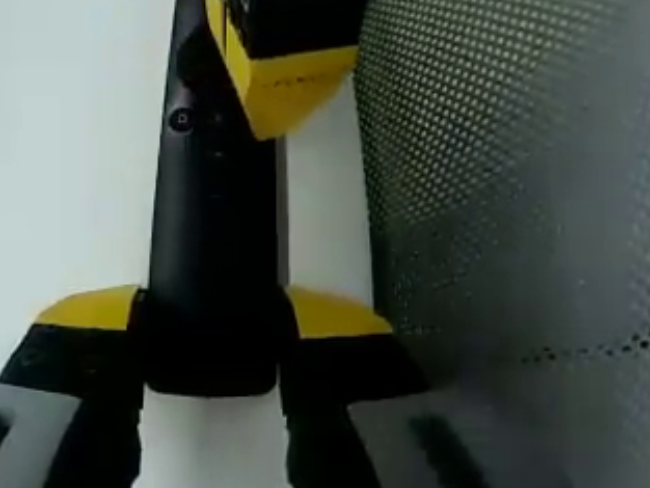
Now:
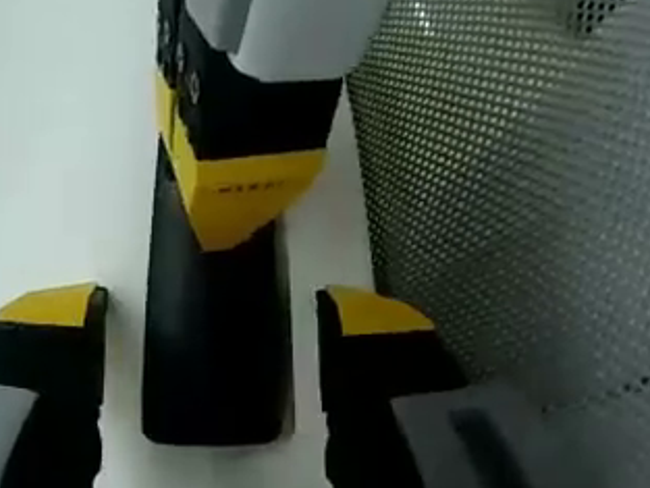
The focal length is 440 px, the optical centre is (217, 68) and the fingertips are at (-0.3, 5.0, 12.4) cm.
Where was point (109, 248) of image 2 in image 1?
[112, 226]
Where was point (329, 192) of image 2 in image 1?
[338, 118]
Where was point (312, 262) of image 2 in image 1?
[313, 204]
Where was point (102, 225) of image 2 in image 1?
[106, 207]
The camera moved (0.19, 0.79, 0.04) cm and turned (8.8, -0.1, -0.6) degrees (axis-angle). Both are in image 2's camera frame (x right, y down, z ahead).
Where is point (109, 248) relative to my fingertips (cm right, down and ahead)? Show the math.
In image 1: (112, 226)
Lens distortion: too large to triangulate
Depth by eye ≈ 13.3 cm
Right of the camera ≈ -3.5 cm
Down from the camera ≈ 5.9 cm
Offset = (right, down, depth) - fingertips = (-3.5, 5.9, 13.3) - (-0.3, 5.0, 12.4) = (-3.2, 0.9, 0.9) cm
Would closing now pinch that exact spot? maybe
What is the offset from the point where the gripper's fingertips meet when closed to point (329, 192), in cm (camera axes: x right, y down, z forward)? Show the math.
In image 1: (338, 118)
Lens distortion: too large to triangulate
Depth by eye ≈ 14.6 cm
Right of the camera ≈ 3.9 cm
Down from the camera ≈ 4.3 cm
Offset = (right, down, depth) - fingertips = (3.9, 4.3, 14.6) - (-0.3, 5.0, 12.4) = (4.2, -0.7, 2.2) cm
Would closing now pinch that exact spot? no
